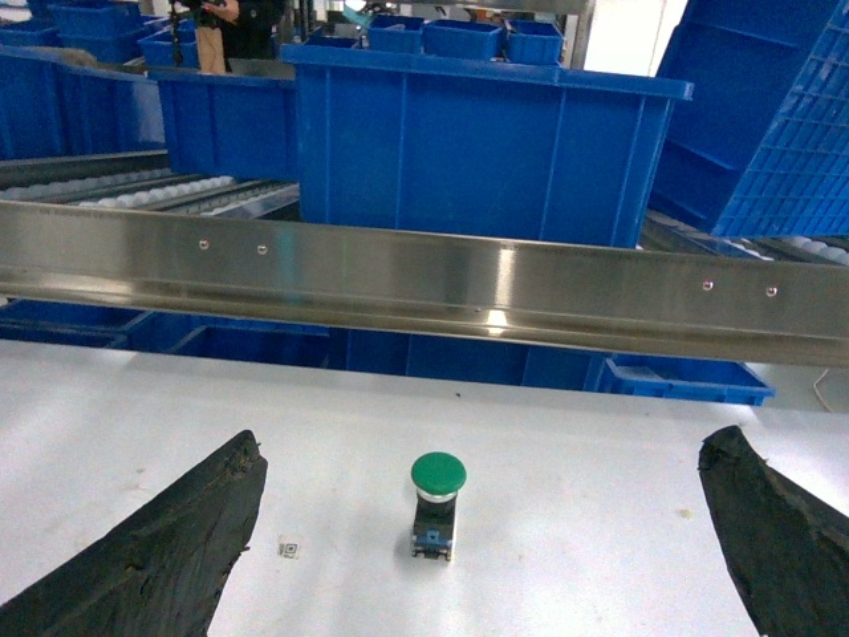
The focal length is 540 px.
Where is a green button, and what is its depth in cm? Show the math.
Pixel: (438, 471)
Opposite edges: (411, 474), (466, 474)
Span in the image = 466 − 411 = 55 px
Physical span ≈ 3.7 cm
Depth = focal length × physical span / span in the image = 540 × 3.7 / 55 = 36.3 cm
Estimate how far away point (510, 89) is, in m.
0.448
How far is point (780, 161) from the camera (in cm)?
60.0
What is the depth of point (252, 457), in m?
0.094
